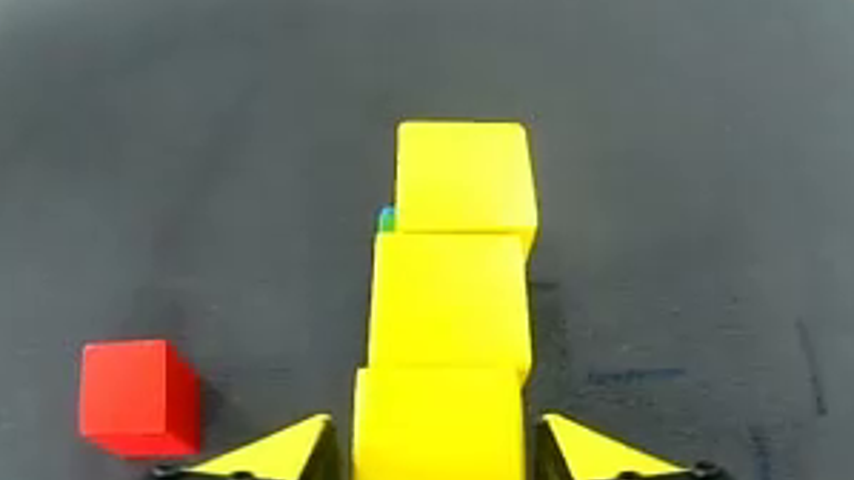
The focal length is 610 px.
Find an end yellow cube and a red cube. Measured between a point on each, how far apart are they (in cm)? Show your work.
End yellow cube: at (461, 170), depth ~ 13.2 cm
Red cube: at (138, 390), depth ~ 15.4 cm
Difference across the image ~ 11.3 cm
Depth difference = 15.4 - 13.2 = 2.2 cm
Straight-line distance = sqrt(difference across the image**2 + depth difference**2) = sqrt(11.3**2 + 2.2**2) = 11.5 cm
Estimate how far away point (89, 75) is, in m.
0.276
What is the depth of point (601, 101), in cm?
27.6
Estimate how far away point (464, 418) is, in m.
0.097
